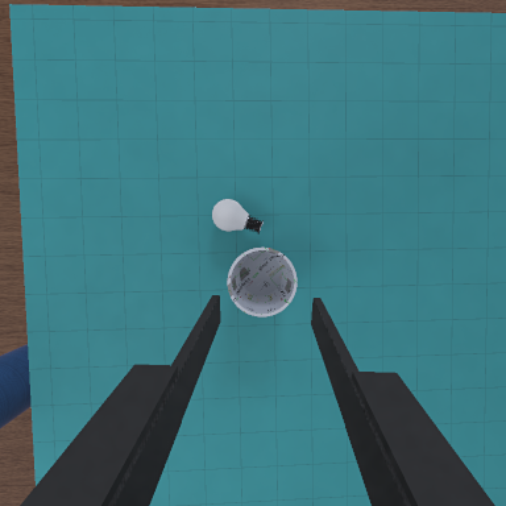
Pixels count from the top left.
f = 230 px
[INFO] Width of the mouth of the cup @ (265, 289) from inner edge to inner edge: 5.7 centimetres
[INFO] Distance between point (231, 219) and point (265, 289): 8.8 centimetres
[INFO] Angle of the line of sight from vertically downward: 2 degrees
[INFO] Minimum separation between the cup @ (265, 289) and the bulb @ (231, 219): 1.5 centimetres
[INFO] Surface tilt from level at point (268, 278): 0 degrees
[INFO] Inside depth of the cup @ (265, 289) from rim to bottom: 5.5 centimetres
